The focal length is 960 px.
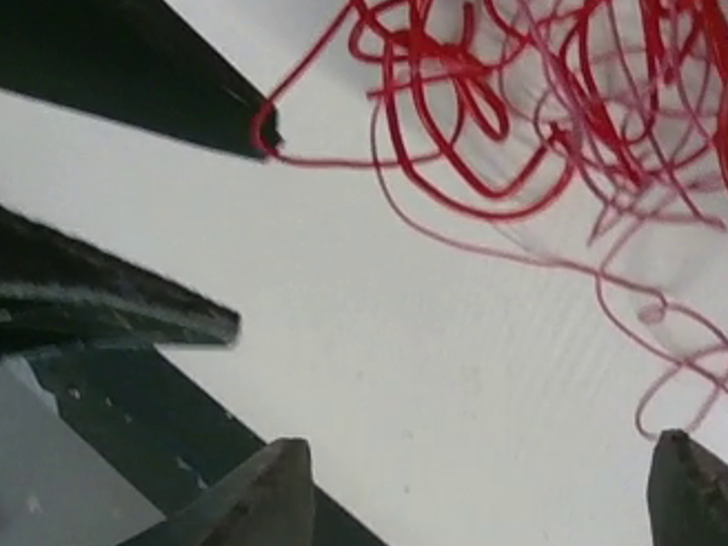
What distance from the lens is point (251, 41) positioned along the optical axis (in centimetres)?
30.6

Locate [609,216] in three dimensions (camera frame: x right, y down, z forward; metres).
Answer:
(0.062, -0.014, 0.239)

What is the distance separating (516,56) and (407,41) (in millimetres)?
35

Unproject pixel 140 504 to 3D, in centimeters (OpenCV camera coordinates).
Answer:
(-12.8, 13.4, 56.4)

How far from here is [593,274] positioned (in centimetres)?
25.1

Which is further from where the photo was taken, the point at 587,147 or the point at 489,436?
the point at 489,436

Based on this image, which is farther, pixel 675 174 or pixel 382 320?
pixel 382 320

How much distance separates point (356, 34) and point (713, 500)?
19.7 centimetres

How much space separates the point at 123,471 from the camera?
1.838ft

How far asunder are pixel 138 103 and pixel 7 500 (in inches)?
24.94

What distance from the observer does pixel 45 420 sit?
0.615 m

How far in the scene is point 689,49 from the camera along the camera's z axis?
20.5cm

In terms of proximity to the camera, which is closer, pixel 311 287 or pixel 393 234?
pixel 393 234

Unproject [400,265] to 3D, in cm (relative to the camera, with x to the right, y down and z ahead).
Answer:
(1.2, -0.2, 30.6)

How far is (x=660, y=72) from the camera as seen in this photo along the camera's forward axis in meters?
0.212

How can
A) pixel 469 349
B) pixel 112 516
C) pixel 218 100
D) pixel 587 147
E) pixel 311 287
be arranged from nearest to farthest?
pixel 218 100, pixel 587 147, pixel 469 349, pixel 311 287, pixel 112 516

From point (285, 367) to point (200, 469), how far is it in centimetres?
12.9

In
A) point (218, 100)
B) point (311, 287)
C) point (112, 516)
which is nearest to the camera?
point (218, 100)

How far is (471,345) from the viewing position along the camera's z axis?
0.299 m

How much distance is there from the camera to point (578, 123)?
0.234 meters

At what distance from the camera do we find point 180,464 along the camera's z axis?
0.499 m

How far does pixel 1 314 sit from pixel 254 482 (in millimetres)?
78

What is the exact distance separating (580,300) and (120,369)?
0.971ft
